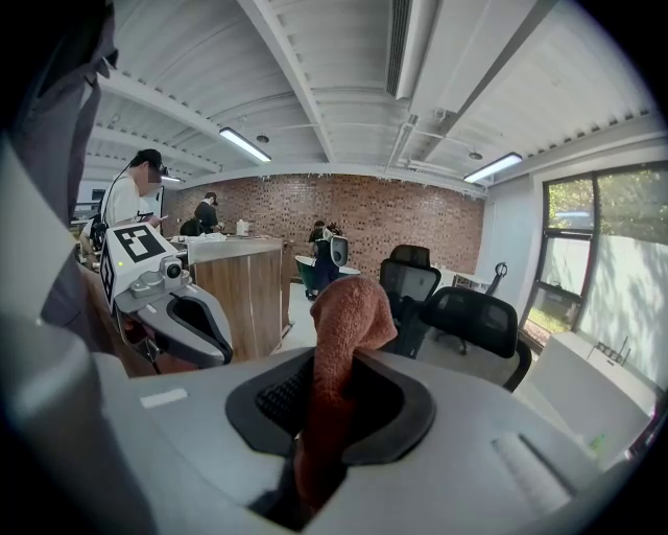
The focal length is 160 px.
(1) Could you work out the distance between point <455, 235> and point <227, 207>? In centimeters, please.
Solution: 546.3 centimeters
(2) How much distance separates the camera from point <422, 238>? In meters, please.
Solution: 3.015 meters
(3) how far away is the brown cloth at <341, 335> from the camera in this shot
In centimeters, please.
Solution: 8.8 centimeters
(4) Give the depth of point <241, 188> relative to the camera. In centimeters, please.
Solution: 329.6 centimeters
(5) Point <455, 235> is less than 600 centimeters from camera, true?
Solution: yes
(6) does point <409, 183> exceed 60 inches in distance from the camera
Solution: yes
